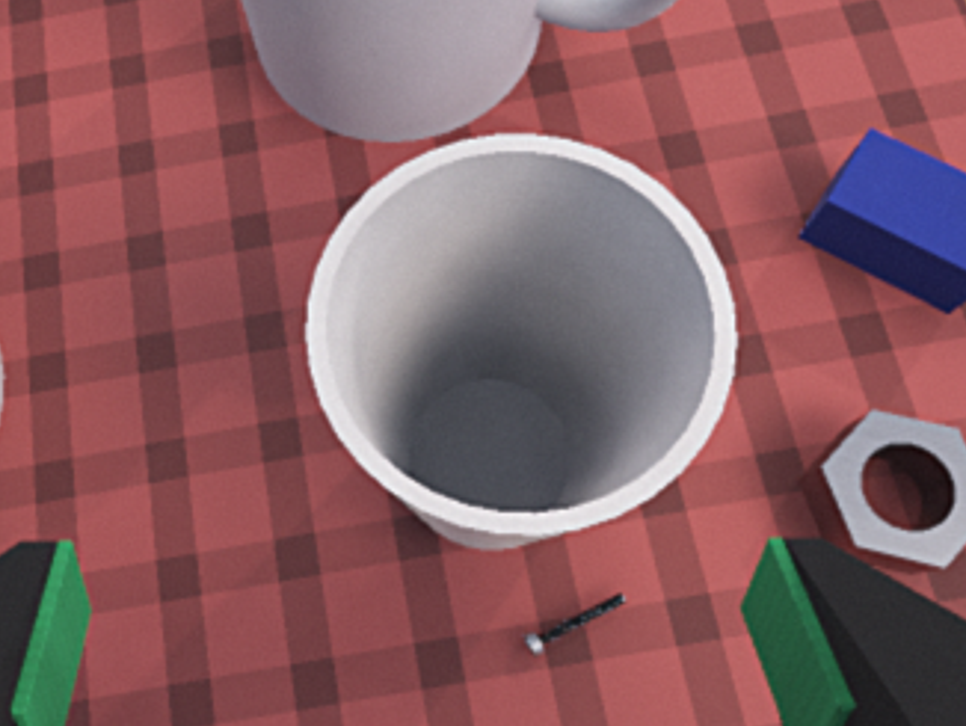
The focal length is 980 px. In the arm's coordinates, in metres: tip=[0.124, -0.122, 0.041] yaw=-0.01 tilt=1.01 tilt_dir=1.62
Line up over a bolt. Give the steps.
Bolt: at (570, 623)
Where the gripper would land, going straight down: (428, 610)
Gap right in the image ≈ 0.033 m
Gap up in the image ≈ -0.004 m
Image right, in the arm's axes = (cos(yaw), sin(yaw)) = (cos(-0.01), sin(-0.01)) = (1.000, -0.010)
Image up, in the arm's axes = (-sin(yaw), cos(yaw)) = (0.010, 1.000)
Move = gap right × image right + gap up × image up = 0.033 × (1.000, -0.010) + (-0.004) × (0.010, 1.000) = (0.033, -0.004) m
New position = tip + move = (0.124, -0.122) + (0.033, -0.004) = (0.157, -0.126) m
Distance to move = √(0.033² + (-0.004)²) = 0.033 m
Lined up already (within 0.02 m)? 0.033 ≥ 0.02, so no
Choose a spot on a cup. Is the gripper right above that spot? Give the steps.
Cup: at (520, 336)
Where the gripper would land, going straight down: (428, 610)
Gap right in the image ≈ 0.023 m
Gap up in the image ≈ 0.059 m
Image right, in the arm's axes = (cos(yaw), sin(yaw)) = (cos(-0.01), sin(-0.01)) = (1.000, -0.010)
Image up, in the arm's axes = (-sin(yaw), cos(yaw)) = (0.010, 1.000)
Move = gap right × image right + gap up × image up = 0.023 × (1.000, -0.010) + 0.059 × (0.010, 1.000) = (0.024, 0.059) m
New position = tip + move = (0.124, -0.122) + (0.024, 0.059) = (0.148, -0.063) m
Distance to move = √(0.024² + 0.059²) = 0.064 m
Lined up (within 0.02 m)? 0.064 ≥ 0.02, so no
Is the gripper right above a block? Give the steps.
Block: at (917, 223)
Where the gripper would land, going straight down: (428, 610)
Gap right in the image ≈ 0.120 m
Gap up in the image ≈ 0.087 m
Image right, in the arm's axes = (cos(yaw), sin(yaw)) = (cos(-0.01), sin(-0.01)) = (1.000, -0.010)
Image up, in the arm's axes = (-sin(yaw), cos(yaw)) = (0.010, 1.000)
Move = gap right × image right + gap up × image up = 0.120 × (1.000, -0.010) + 0.087 × (0.010, 1.000) = (0.121, 0.086) m
New position = tip + move = (0.124, -0.122) + (0.121, 0.086) = (0.245, -0.036) m
Distance to move = √(0.121² + 0.086²) = 0.148 m
Lined up (within 0.02 m)? 0.148 ≥ 0.02, so no
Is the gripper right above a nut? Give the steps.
Nut: at (931, 478)
Where the gripper would land, going straight down: (428, 610)
Gap right in the image ≈ 0.118 m
Gap up in the image ≈ 0.028 m
Image right, in the arm's axes = (cos(yaw), sin(yaw)) = (cos(-0.01), sin(-0.01)) = (1.000, -0.010)
Image up, in the arm's axes = (-sin(yaw), cos(yaw)) = (0.010, 1.000)
Move = gap right × image right + gap up × image up = 0.118 × (1.000, -0.010) + 0.028 × (0.010, 1.000) = (0.118, 0.027) m
New position = tip + move = (0.124, -0.122) + (0.118, 0.027) = (0.242, -0.095) m
Distance to move = √(0.118² + 0.027²) = 0.121 m
Lined up (within 0.02 m)? 0.121 ≥ 0.02, so no
